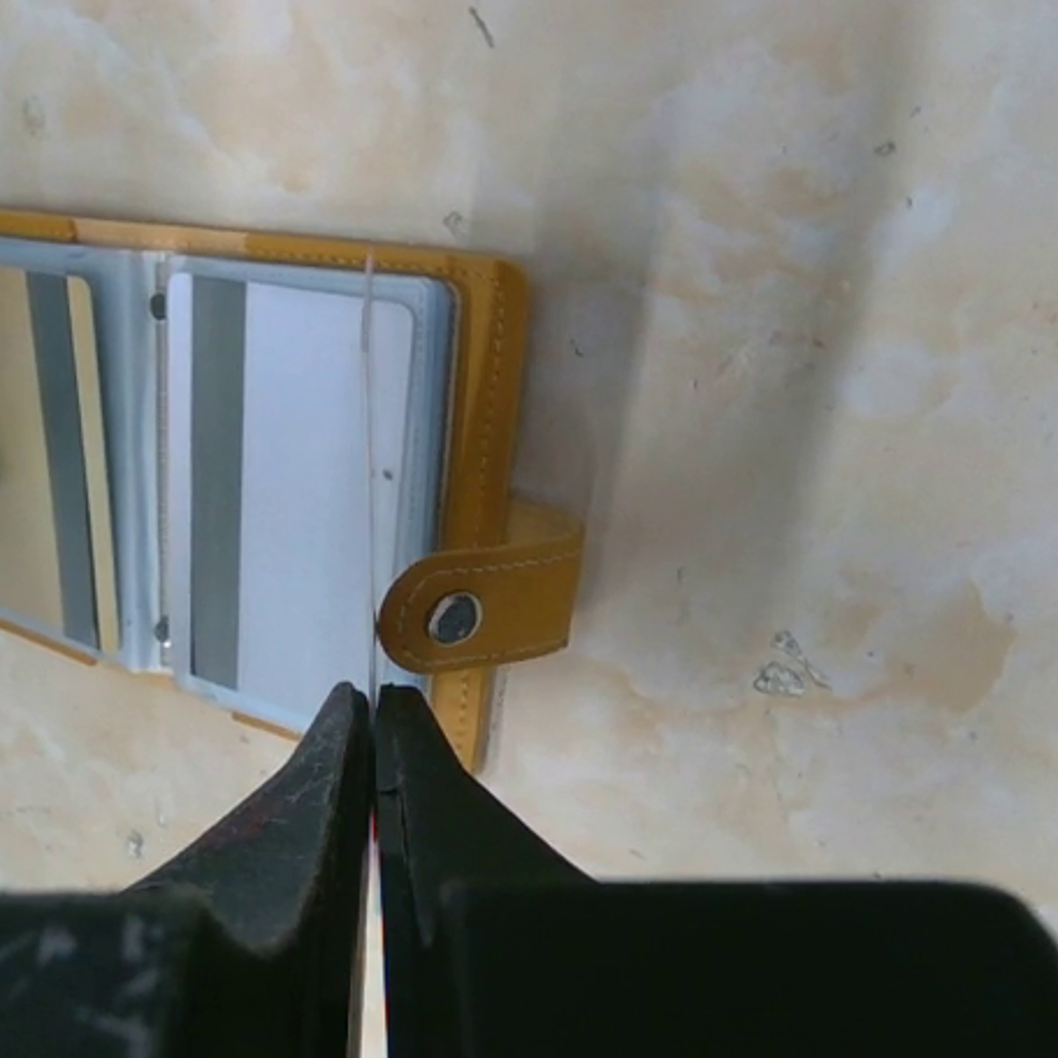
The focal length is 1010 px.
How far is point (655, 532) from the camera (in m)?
0.174
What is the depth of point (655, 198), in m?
0.159
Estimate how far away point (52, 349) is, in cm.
21.3
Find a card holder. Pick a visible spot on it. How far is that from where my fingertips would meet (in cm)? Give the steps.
Where the fingertips would meet: at (382, 702), depth ~ 14.9 cm
Card holder: at (221, 395), depth ~ 19.3 cm
Forward = object depth - fingertip depth = 19.3 - 14.9 = 4.4 cm
Right of the fingertips ~ -3.2 cm
Down from the fingertips ~ -5.3 cm
Straight-line distance = sqrt(forward**2 + right**2 + down**2) = sqrt(4.4**2 + (-3.2)**2 + (-5.3)**2) = 7.6 cm
